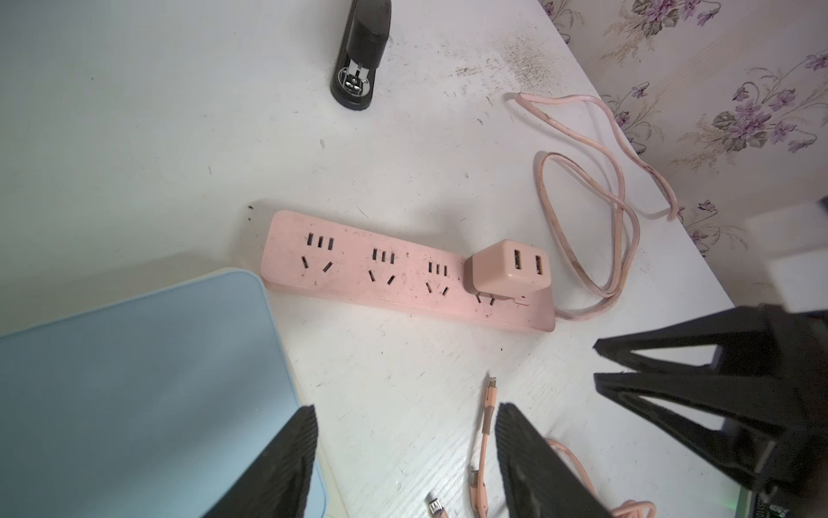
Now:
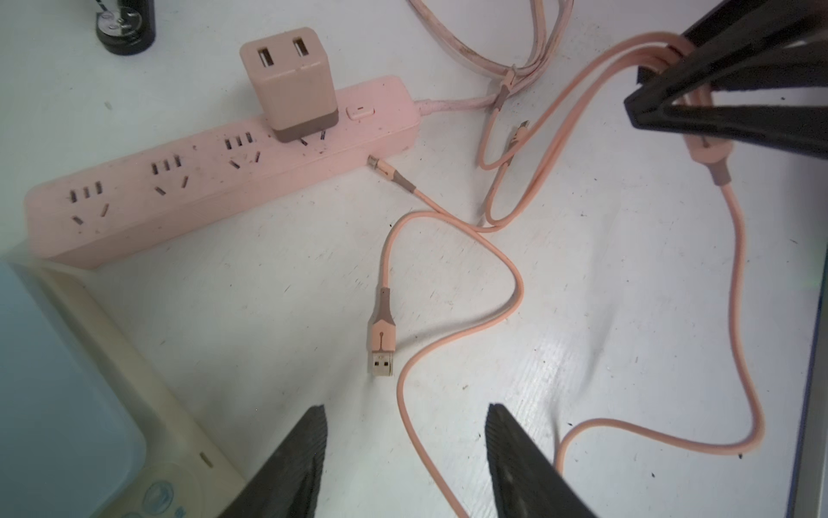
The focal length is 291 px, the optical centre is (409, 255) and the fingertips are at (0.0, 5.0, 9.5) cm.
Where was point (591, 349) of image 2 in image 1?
out of view
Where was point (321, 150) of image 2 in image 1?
[487, 313]
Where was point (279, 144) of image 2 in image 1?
[463, 290]
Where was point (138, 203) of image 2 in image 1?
[353, 276]
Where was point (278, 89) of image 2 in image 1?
[510, 282]
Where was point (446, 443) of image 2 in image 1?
out of view
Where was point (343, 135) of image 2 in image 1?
[505, 311]
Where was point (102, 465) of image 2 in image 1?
out of view
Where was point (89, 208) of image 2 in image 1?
[316, 257]
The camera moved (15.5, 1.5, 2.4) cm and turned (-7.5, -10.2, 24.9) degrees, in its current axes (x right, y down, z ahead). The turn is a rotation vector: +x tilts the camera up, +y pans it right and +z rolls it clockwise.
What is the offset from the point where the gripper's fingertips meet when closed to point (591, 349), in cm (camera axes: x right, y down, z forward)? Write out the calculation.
Match in image 1: out of view, so can't triangulate
Estimated depth: about 19.4 cm
Right of the camera: about 12.2 cm
Down from the camera: about 5.9 cm
From the fingertips = (right, down, depth) - fingertips = (12.2, 5.9, 19.4) - (0.0, 5.0, 9.5) = (12.2, 0.9, 9.9) cm
Is that point where the fingertips would close? no
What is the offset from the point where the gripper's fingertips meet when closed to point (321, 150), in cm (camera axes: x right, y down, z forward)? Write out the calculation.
Match in image 1: (487, 313)
Lens distortion: small
Without the rotation = (487, 313) rotated by (7.5, 10.2, -24.9) degrees = (554, 226)
Shift in x = 554 - 321 = 233 px
Pixels from centre = 554 - 409 = 145 px
Depth = (focal length * move right - pixels from centre * move ahead) / shift = (291 * 15.5 - 145 * 2.4) / 233 = (4510.5 - 348) / 233 = 4162.5 / 233 = 17.9 cm
Right of the camera: about -5.4 cm
Down from the camera: about -6.1 cm
From the fingertips = (right, down, depth) - fingertips = (-5.4, -6.1, 17.9) - (0.0, 5.0, 9.5) = (-5.4, -11.1, 8.4) cm
Is that point where the fingertips would close? no
